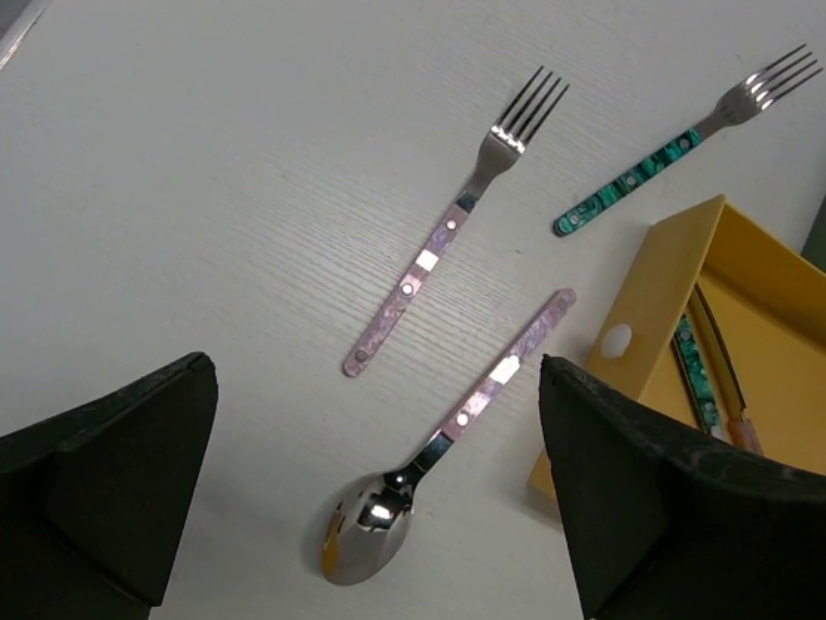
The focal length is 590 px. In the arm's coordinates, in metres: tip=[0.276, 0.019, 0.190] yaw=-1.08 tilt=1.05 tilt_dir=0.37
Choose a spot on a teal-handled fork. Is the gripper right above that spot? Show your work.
Teal-handled fork: pixel (768, 85)
Where the gripper would land: (320, 380)
Gap right in the image ≈ 0.301 m
Gap up in the image ≈ 0.203 m
Image right, in the arm's axes = (cos(yaw), sin(yaw)) = (cos(-1.08), sin(-1.08)) = (0.471, -0.882)
Image up, in the arm's axes = (-sin(yaw), cos(yaw)) = (0.882, 0.471)
Move = gap right × image right + gap up × image up = 0.301 × (0.471, -0.882) + 0.203 × (0.882, 0.471) = (0.321, -0.170) m
Goal = tip + move = (0.276, 0.019) + (0.321, -0.170) = (0.597, -0.151) m
Distance to move = √(0.321² + (-0.170)²) = 0.363 m
Lined up (within 0.02 m)? 0.363 ≥ 0.02, so no
